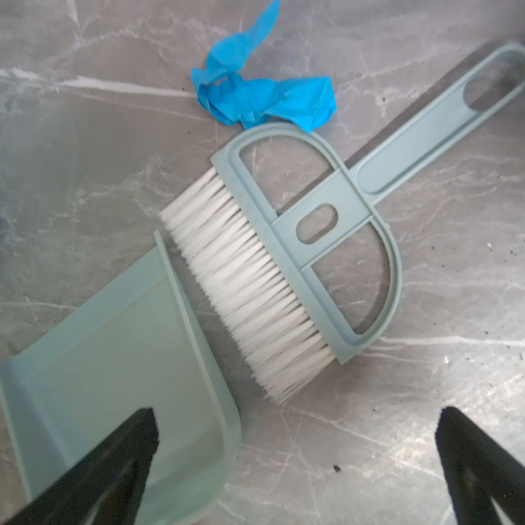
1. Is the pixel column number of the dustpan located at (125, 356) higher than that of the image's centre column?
no
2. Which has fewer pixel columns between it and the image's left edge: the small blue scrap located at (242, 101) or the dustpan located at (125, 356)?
the dustpan
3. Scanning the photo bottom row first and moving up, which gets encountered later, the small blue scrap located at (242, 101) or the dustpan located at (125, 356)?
the small blue scrap
